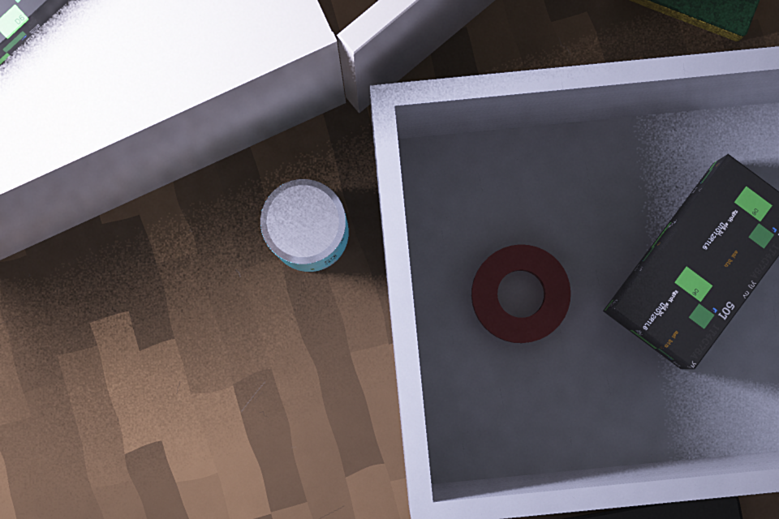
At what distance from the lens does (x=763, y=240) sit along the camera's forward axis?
1.599 m

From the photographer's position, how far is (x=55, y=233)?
65.64 inches

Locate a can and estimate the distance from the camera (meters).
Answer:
(304, 225), 1.544 meters

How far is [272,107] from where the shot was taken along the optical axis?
60.01 inches

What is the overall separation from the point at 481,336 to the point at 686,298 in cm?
15.2

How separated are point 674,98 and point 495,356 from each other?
0.721 ft

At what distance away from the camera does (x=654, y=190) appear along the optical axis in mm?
1677

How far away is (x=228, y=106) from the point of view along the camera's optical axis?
4.686 feet

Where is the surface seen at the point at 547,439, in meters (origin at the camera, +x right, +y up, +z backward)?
(0.106, -0.121, -1.670)

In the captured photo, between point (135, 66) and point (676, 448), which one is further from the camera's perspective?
point (676, 448)

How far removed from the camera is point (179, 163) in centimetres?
159.4

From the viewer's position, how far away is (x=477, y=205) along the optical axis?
1.676 m

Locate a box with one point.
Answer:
(702, 264)

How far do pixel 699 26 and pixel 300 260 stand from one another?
336 mm

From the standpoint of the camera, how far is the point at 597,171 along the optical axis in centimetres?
167.7

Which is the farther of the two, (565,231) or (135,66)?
(565,231)

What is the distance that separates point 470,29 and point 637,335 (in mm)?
236

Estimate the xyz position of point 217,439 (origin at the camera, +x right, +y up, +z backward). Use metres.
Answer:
(-0.116, -0.121, -1.672)
